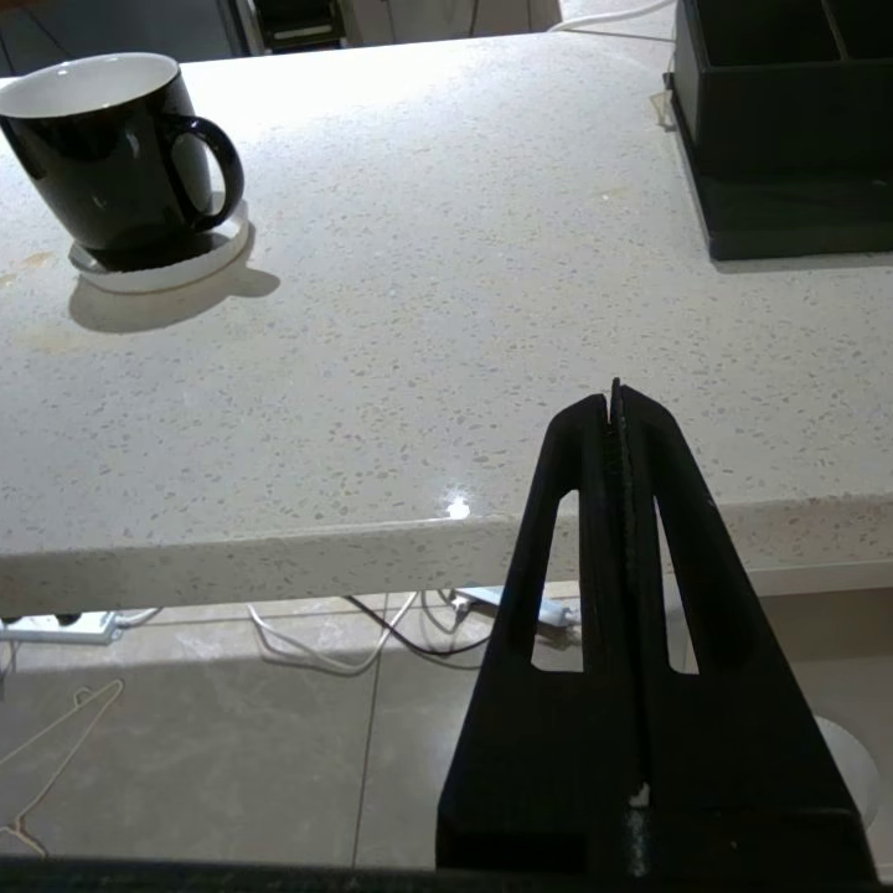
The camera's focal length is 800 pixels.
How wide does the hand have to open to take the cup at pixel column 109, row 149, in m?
0.086 metres
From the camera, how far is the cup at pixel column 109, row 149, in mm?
380 millimetres
